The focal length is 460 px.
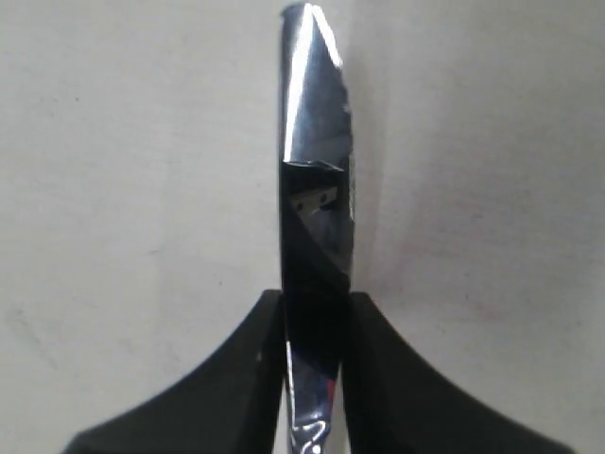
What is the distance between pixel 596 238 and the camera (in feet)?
0.397

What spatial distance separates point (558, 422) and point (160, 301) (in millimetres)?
124

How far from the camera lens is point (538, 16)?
0.111 meters

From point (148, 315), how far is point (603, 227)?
135 millimetres

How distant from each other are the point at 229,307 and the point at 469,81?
9.5 cm

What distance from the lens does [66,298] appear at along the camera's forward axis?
0.522ft

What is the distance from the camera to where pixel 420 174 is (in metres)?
0.125

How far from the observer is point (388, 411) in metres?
0.065

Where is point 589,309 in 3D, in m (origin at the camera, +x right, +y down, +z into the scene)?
(0.077, 0.027, 0.125)

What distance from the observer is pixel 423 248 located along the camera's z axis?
0.130 metres

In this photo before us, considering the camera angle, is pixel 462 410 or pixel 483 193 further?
pixel 483 193

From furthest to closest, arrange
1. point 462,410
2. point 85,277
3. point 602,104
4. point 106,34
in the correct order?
1. point 85,277
2. point 106,34
3. point 602,104
4. point 462,410

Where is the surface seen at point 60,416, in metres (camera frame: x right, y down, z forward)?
(-0.088, 0.076, 0.172)

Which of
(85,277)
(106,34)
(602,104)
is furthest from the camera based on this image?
(85,277)

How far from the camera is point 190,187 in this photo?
0.460 feet

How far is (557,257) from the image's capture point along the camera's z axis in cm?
12.4

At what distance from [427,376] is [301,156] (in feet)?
0.154

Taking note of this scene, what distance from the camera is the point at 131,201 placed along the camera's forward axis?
14.5 cm

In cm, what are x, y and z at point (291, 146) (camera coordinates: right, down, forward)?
(-0.2, -1.2, 9.4)

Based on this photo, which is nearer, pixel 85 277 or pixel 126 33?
pixel 126 33

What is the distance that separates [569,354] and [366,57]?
0.098 metres

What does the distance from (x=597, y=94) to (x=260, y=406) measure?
0.105 m
